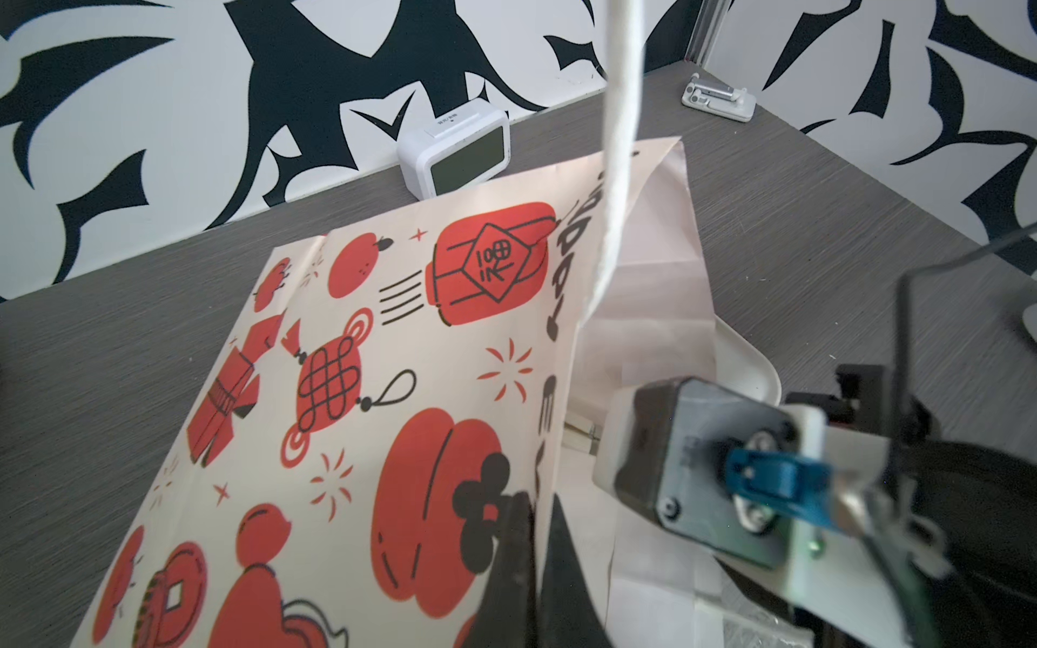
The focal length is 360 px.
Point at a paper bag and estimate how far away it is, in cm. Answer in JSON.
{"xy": [376, 414], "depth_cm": 15.0}
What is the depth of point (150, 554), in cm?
18.6
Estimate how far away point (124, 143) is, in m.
0.36
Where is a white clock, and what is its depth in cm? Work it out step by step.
Location: (455, 154)
Edge pixels: (404, 177), (509, 125)
Apparent size = √((509 - 404)² + (177 - 125)²) = 117 px
Physical size ≈ 13.9 cm
Distance from the camera = focal length · physical size / apparent size = 360 · 13.9 / 117 = 42.8 cm
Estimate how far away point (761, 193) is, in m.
0.49
